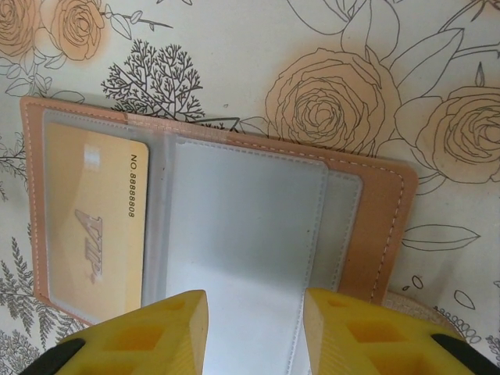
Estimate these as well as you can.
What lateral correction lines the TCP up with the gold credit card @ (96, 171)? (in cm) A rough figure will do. About 7 centimeters to the left, I think.
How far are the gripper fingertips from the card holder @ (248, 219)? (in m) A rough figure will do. Something like 0.03 meters.
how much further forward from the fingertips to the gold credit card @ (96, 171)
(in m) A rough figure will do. Close to 0.05 meters.
